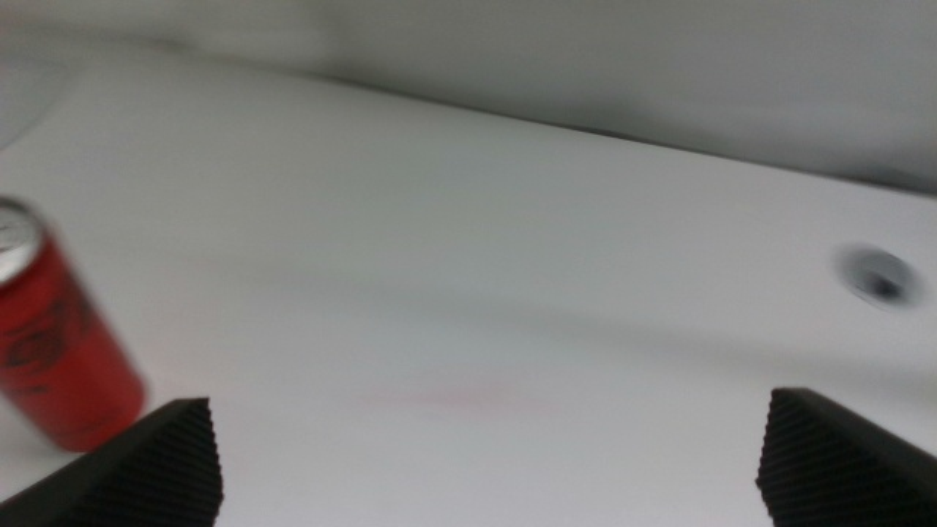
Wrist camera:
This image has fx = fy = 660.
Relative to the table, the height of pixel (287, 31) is 3.7 centimeters.
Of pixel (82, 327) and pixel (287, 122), pixel (287, 122) is lower.
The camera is 35.8 centimeters above the table.
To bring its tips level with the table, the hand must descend 24.6 centimeters.
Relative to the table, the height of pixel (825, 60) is 8.2 centimeters.
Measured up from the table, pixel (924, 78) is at 7.7 centimeters.
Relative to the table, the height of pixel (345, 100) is 0.0 centimeters.
